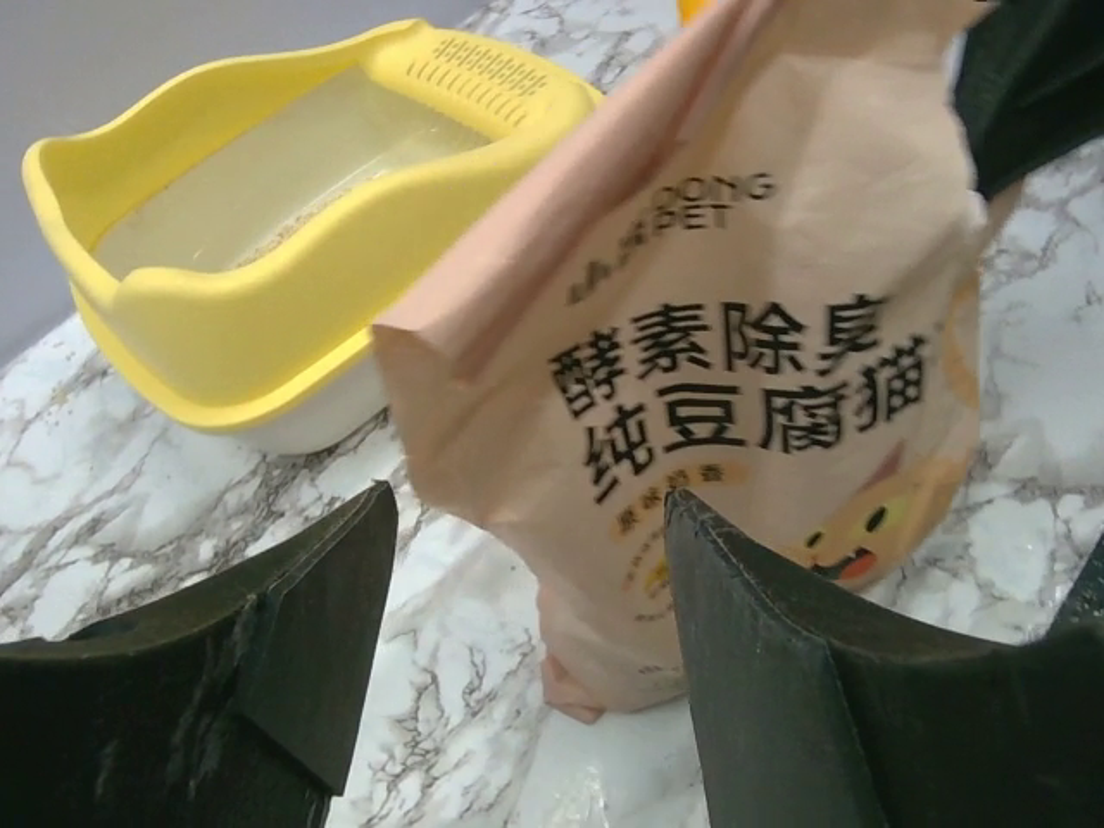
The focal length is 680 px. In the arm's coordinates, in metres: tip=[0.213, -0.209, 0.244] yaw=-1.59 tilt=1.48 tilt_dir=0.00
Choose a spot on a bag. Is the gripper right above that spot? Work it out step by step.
Bag: pixel (718, 302)
Where the gripper would land: (527, 507)
Error right in the picture ~ 0.051 m
Error up in the picture ~ 0.064 m
Picture right, in the arm's axes = (cos(yaw), sin(yaw)) = (cos(-1.59), sin(-1.59)) = (-0.019, -1.000)
Picture up, in the arm's axes = (-sin(yaw), cos(yaw)) = (1.000, -0.019)
Move = error right * picture right + error up * picture up = 0.051 * (-0.019, -1.000) + 0.064 * (1.000, -0.019) = (0.063, -0.052) m
Goal = tip + move = (0.213, -0.209) + (0.063, -0.052) = (0.276, -0.261) m
Distance to move = sqrt(0.063**2 + (-0.052)**2) = 0.082 m
Lined up (within 0.02 m)? 0.082 >= 0.02, so no
